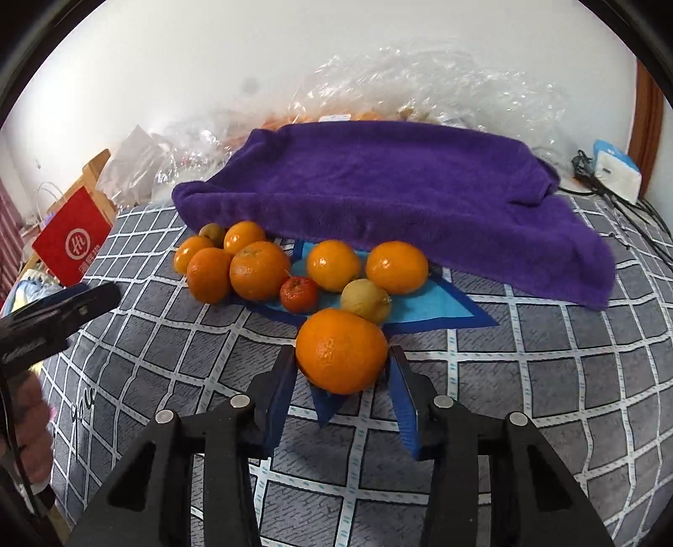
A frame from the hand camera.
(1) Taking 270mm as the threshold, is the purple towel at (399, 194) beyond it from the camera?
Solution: no
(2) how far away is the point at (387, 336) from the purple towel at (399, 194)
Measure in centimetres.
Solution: 13.7cm
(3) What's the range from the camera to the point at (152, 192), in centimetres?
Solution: 30.3cm
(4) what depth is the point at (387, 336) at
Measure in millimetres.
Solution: 139mm
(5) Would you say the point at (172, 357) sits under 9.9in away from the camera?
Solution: yes
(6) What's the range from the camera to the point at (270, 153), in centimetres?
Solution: 29.5cm
